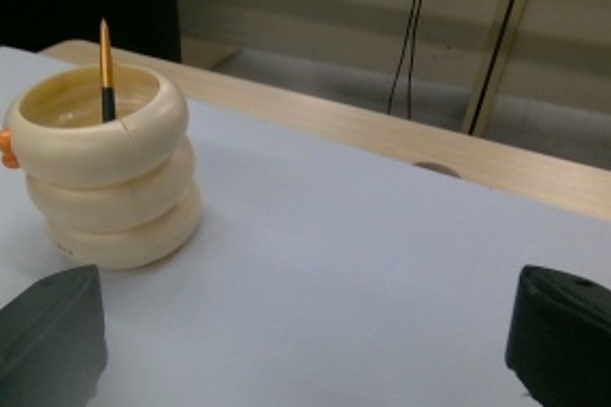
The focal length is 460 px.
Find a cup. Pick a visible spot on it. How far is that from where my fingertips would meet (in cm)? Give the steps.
Where the fingertips would meet: pixel (299, 289), depth ≈ 11.2 cm
Cup: pixel (111, 186), depth ≈ 24.8 cm
Forward = object depth - fingertip depth = 24.8 - 11.2 = 13.6 cm
Right of the fingertips ≈ -9.0 cm
Down from the fingertips ≈ -4.6 cm
Distance = √(forward² + right² + down²) = √(13.6² + (-9.0)² + (-4.6)²) = 16.9 cm
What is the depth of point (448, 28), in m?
1.299
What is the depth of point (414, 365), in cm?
24.0
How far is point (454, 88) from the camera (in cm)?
141.2
